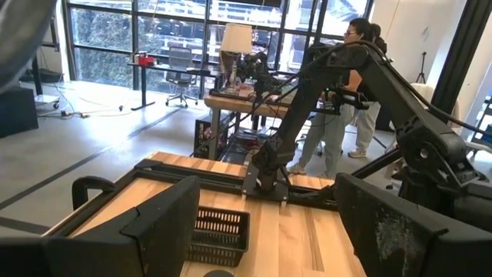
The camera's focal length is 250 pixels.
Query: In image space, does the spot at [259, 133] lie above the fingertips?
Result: yes
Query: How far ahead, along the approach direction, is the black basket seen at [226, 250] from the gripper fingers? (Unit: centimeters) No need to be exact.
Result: 24 cm
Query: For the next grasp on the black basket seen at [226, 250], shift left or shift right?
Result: left
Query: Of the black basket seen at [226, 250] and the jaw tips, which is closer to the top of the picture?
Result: the jaw tips
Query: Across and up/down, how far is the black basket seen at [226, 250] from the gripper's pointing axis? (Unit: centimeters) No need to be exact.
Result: 5 cm left / 27 cm down
